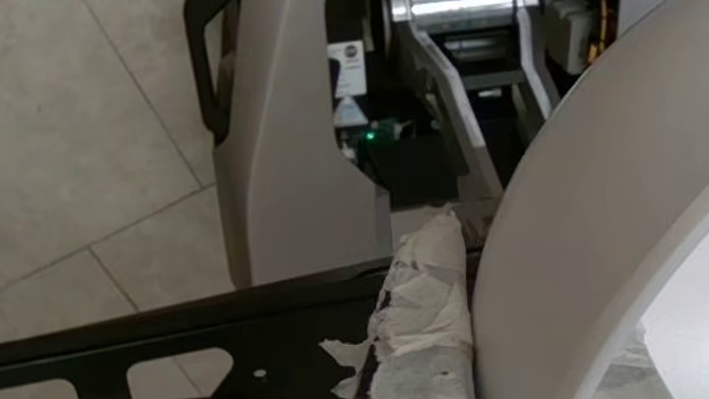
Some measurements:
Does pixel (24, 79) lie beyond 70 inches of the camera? no
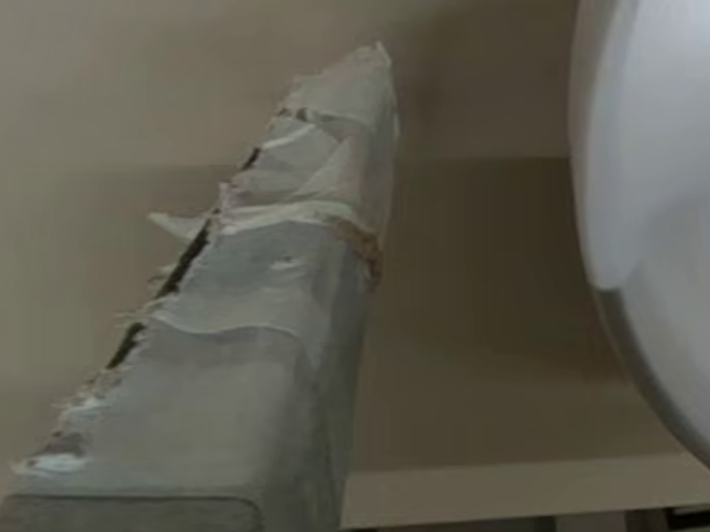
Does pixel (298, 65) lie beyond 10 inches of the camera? no
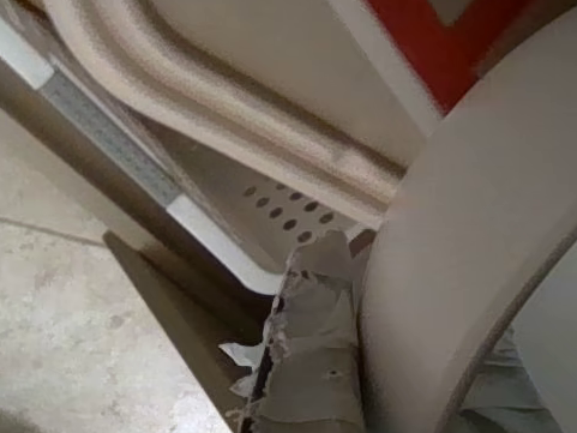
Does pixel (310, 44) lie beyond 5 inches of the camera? yes
